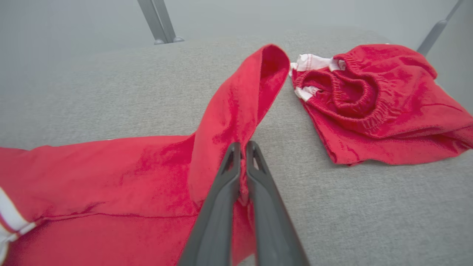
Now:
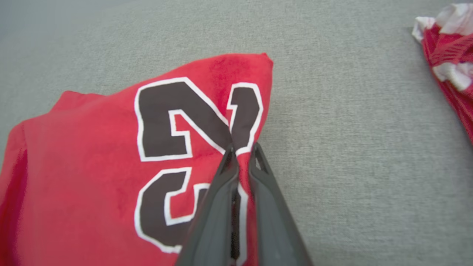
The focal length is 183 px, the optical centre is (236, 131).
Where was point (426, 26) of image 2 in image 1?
[294, 67]
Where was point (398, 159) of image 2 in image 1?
[273, 144]
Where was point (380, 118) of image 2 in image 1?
[264, 122]
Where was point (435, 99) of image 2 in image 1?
[297, 109]
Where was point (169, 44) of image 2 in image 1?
[128, 84]
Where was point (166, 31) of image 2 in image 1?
[126, 75]
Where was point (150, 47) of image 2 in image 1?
[113, 86]
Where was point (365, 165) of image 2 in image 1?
hidden
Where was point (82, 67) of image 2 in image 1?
[53, 102]
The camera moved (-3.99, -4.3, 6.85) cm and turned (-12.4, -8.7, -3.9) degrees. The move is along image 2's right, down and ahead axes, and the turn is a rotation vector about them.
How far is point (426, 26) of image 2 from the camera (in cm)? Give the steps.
Match in image 1: (294, 67)
Lens distortion: too large to triangulate
Depth by eye ≈ 14.6 cm
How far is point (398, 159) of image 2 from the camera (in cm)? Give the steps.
Match in image 1: (273, 144)
Lens distortion: small
Corrected for the turn = (273, 144) rotated by (12.4, 8.7, 3.9) degrees = (304, 107)
Disparity in x = 304 − 398 = -94 px
Pixels from centre = 304 − 236 = 68 px
Depth = (focal length × move right − pixels from centre × move ahead) / disparity = (183 × (-3.99) − 68 × 6.85) / (-94) = (-730.17 − 465.8) / (-94) = -1195.97 / (-94) = 12.7 cm
